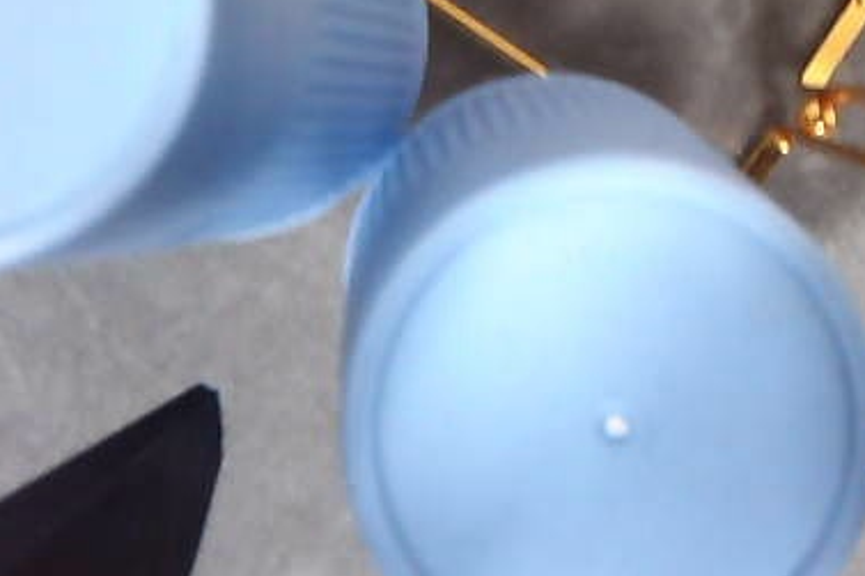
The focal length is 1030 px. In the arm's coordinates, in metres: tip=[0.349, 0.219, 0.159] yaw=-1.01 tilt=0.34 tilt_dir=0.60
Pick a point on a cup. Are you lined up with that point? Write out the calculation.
Cup: pixel (613, 395)
Where the gripper would land: (556, 417)
Error right in the picture ≈ 0.005 m
Error up in the picture ≈ 0.008 m
Picture right, in the arm's axes = (cos(yaw), sin(yaw)) = (cos(-1.01), sin(-1.01)) = (0.532, -0.847)
Picture up, in the arm's axes = (-sin(yaw), cos(yaw)) = (0.847, 0.532)
Move = error right × picture right + error up × picture up = 0.005 × (0.532, -0.847) + 0.008 × (0.847, 0.532) = (0.009, 0.000) m
Goal = tip + move = (0.349, 0.219) + (0.009, 0.000) = (0.358, 0.219) m
Distance to move = √(0.009² + 0.000²) = 0.009 m
Lined up (within 0.02 m)? 0.009 < 0.02, so yes
